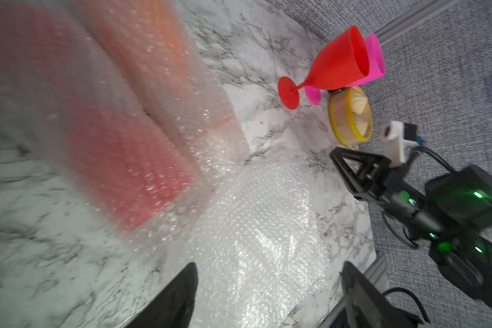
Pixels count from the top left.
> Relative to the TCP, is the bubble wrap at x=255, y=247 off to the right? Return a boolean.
False
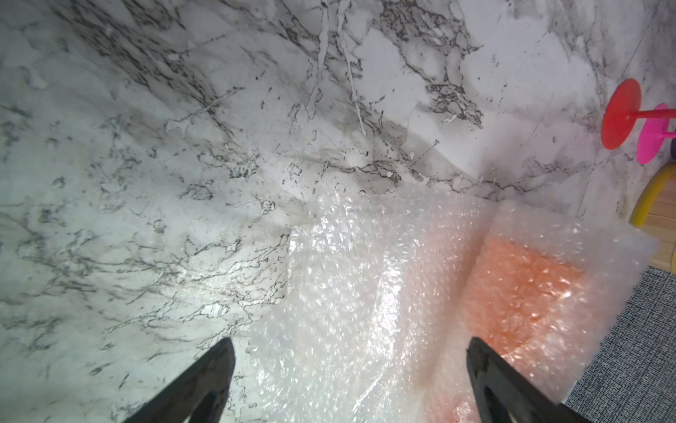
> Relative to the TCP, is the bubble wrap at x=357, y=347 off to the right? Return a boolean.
True
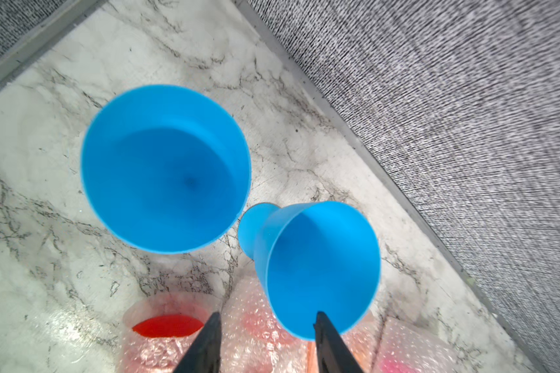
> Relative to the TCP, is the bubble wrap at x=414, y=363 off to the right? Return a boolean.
True
